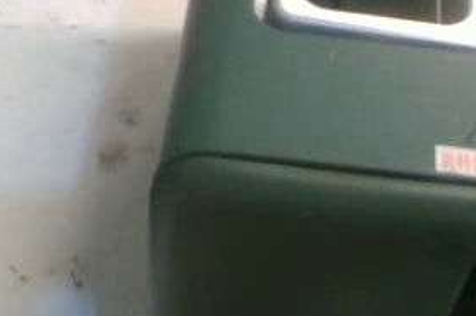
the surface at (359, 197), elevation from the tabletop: 15 cm
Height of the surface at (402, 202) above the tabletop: 15 cm
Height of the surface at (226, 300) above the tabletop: 12 cm
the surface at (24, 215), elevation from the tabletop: 0 cm
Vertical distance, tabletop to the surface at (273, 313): 12 cm
